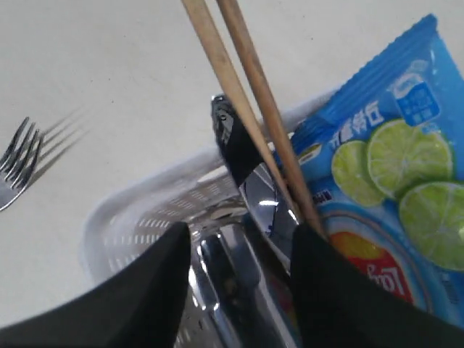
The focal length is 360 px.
In order to align with the blue chip bag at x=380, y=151, should the arm translate left or right?

right

How far the fingers are from the silver fork? Round it.

17 cm

in gripper frame, up/down to the blue chip bag? Round it.

up by 4 cm

